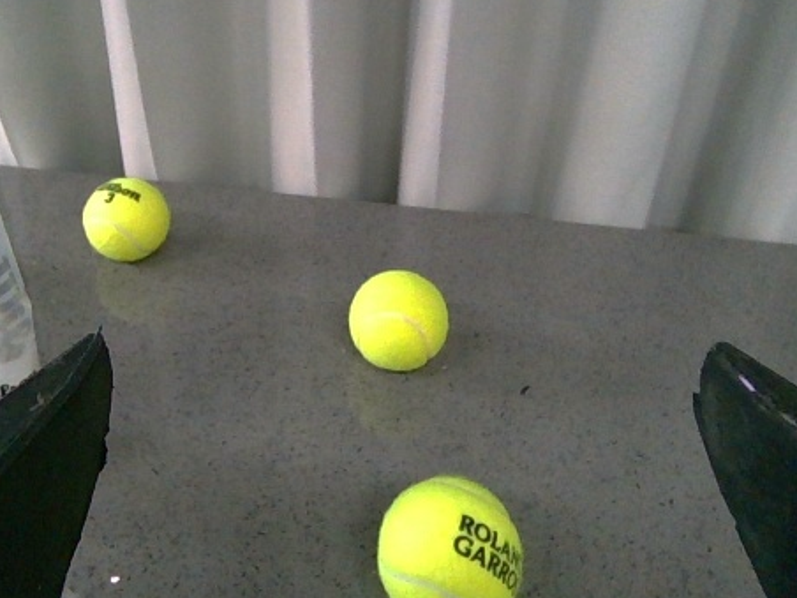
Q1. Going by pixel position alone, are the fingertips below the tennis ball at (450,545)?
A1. no

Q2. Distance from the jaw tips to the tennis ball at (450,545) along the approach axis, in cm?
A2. 11.0

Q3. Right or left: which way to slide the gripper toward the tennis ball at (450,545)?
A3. right

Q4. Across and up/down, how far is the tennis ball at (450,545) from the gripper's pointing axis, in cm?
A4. right: 4.1, down: 20.9

